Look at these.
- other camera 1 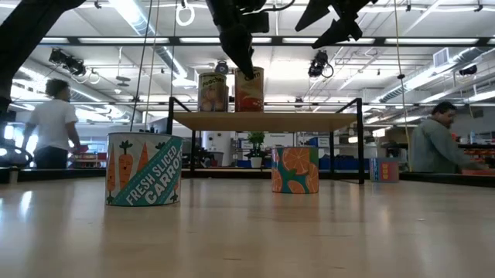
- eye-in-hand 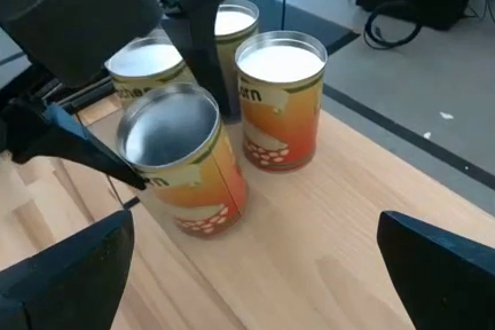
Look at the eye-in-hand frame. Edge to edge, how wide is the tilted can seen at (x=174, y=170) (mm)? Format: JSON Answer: {"answer_mm": 58}
